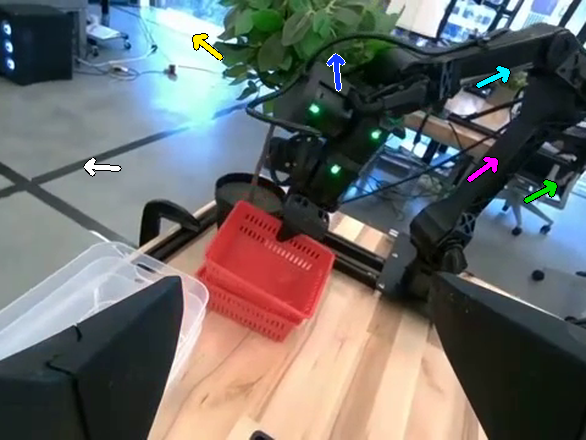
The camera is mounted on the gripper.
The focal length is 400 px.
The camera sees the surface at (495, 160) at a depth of 22.5 in.
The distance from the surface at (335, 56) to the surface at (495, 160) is 11.2 in.
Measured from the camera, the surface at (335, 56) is 17.6 in away.
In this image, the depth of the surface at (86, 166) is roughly 89.9 in.
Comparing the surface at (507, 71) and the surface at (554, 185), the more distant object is the surface at (554, 185).
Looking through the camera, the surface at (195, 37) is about 198.7 in away.
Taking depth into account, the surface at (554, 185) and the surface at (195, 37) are 170.1 in apart.
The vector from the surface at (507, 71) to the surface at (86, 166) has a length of 92.5 in.
